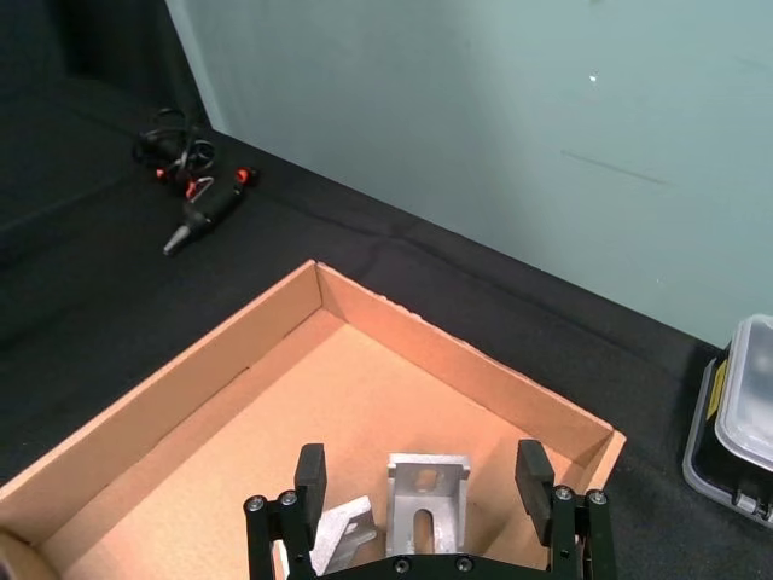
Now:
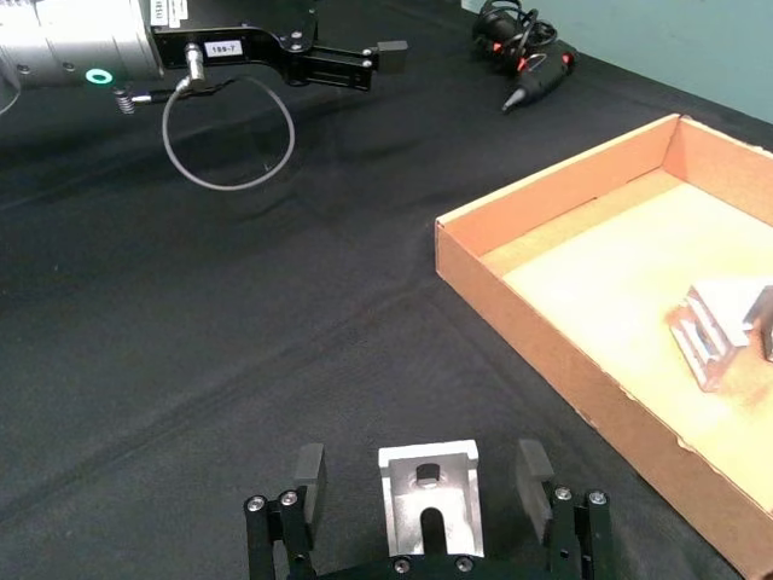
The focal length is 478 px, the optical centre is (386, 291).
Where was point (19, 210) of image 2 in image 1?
out of view
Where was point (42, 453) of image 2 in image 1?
out of view
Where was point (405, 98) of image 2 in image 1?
[56, 249]
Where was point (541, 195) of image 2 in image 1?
[157, 404]
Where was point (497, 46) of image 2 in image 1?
[159, 172]
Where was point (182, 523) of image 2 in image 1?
out of view
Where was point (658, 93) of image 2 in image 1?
[338, 200]
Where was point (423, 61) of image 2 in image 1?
[93, 187]
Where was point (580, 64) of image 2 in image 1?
[266, 171]
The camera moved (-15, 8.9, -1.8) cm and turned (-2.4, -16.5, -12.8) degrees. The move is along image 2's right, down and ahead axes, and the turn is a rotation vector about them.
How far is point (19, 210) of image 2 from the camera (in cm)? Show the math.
Match in image 1: out of view, so can't triangulate
Depth by eye ≈ 36.1 cm
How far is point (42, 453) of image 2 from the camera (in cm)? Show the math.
Match in image 1: out of view, so can't triangulate
Depth by eye ≈ 22.3 cm
